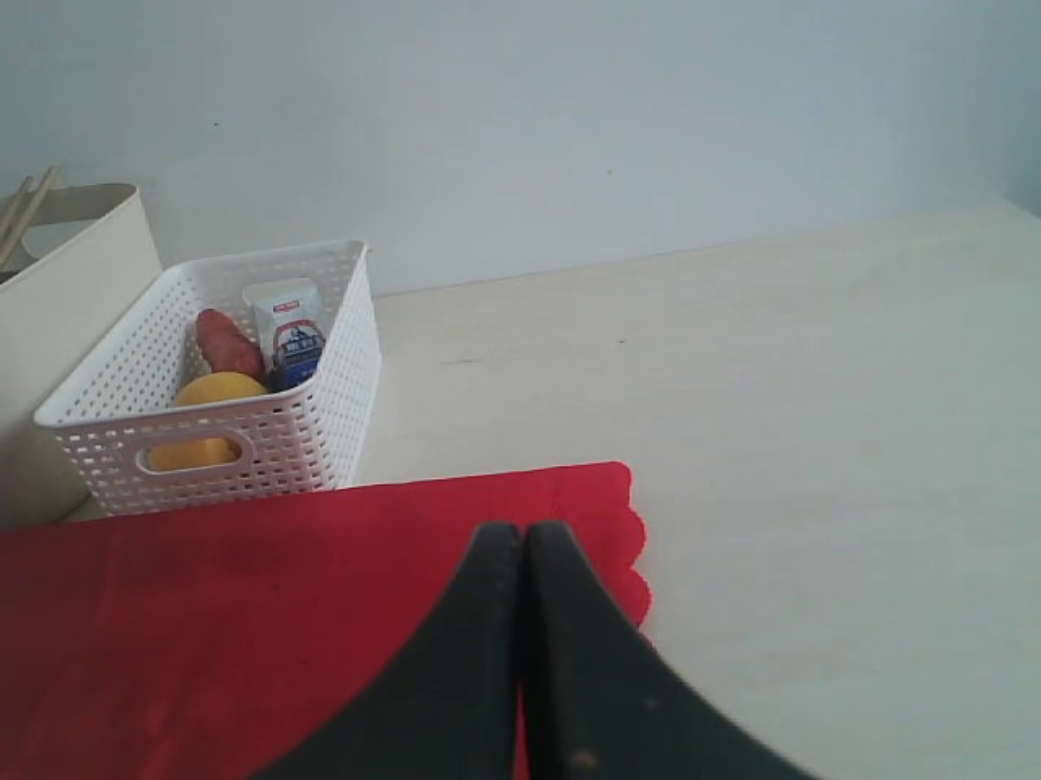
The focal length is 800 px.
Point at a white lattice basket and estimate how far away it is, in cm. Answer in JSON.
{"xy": [301, 434], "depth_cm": 40.8}
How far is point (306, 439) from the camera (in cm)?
41.4
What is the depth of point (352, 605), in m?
0.369
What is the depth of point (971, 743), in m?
0.285
